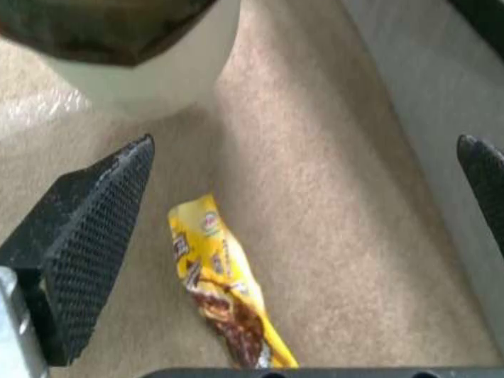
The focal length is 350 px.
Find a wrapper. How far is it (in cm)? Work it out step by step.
Location: (228, 283)
Endpoints: (197, 305), (255, 277)
Size in the image = sqrt((255 - 197)^2 + (305 - 277)^2) = 64 px
Physical size ≈ 7.2 cm
Distance = focal length * physical size / size in the image = 350 * 7.2 / 64 = 39.4 cm
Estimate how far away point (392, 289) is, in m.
0.444
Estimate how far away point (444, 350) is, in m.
0.418
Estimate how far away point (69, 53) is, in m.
0.173
